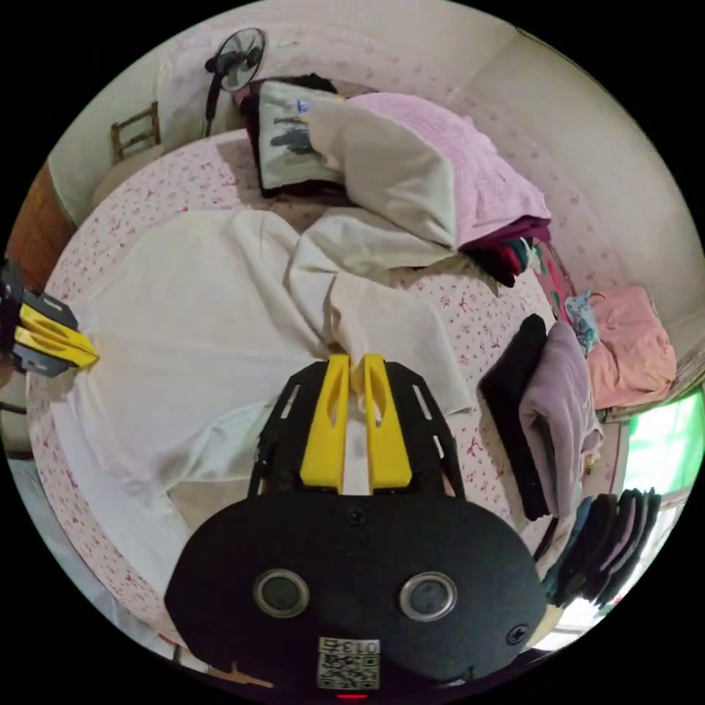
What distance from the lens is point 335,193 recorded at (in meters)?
0.284

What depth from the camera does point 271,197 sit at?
25.9 centimetres

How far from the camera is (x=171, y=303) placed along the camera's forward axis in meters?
0.189

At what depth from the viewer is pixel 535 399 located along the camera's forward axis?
7.84 inches

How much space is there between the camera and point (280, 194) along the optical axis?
10.47 inches
